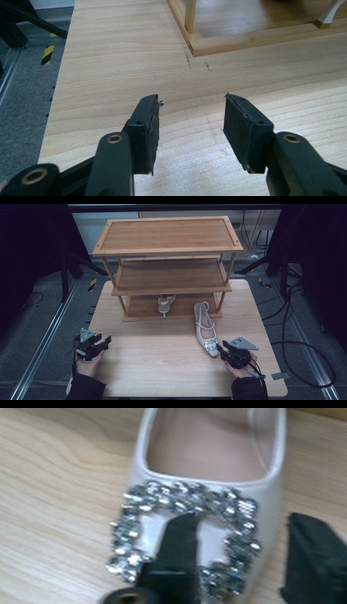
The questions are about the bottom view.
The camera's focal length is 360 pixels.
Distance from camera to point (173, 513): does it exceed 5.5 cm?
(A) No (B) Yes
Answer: B
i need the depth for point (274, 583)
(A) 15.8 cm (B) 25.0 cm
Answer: A
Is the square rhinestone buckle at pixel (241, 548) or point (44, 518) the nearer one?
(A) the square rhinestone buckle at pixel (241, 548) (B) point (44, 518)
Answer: A
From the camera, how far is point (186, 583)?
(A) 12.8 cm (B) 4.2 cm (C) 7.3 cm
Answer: C
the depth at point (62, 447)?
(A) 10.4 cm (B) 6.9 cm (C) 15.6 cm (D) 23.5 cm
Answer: D
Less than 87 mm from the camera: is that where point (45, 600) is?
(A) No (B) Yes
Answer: A
